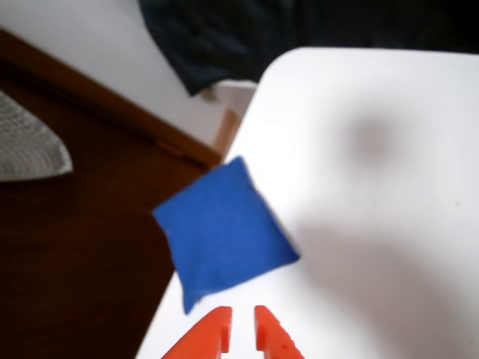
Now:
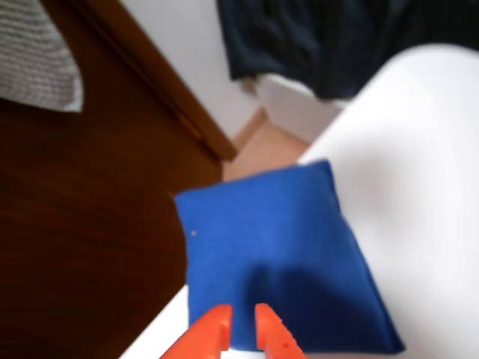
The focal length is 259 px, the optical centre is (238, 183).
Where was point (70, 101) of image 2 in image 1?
[62, 164]
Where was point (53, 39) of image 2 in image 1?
[32, 122]
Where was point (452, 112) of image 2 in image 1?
[306, 94]
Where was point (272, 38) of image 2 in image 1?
[208, 53]
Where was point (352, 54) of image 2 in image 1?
[274, 47]
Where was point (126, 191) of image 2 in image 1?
[133, 221]
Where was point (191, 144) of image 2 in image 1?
[177, 163]
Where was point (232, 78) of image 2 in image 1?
[191, 95]
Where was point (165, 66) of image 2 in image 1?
[130, 106]
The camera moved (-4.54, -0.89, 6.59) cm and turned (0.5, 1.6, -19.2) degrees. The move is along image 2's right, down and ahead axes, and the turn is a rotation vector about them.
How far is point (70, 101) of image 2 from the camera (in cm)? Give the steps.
Match in image 1: (62, 164)
Lens distortion: small
Without the rotation = (62, 164) rotated by (-0.5, -1.6, 19.2) degrees = (68, 107)
Disparity in y = 107 - 101 = 6 px, too small to triangulate
Depth by eye: about 37.7 cm
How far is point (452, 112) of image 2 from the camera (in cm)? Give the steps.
Match in image 1: (306, 94)
Lens distortion: small
Without the rotation = (306, 94) rotated by (-0.5, -1.6, 19.2) degrees = (323, 123)
Disparity in x = 323 - 452 = -129 px
Pixels from centre = 323 - 238 = 85 px
Depth = (focal length * move right - pixels from centre * move ahead) / disparity = (259 * (-4.54) - 85 * 6.59) / (-129) = (-1175.86 - 560.15) / (-129) = -1736.01 / (-129) = 13.5 cm
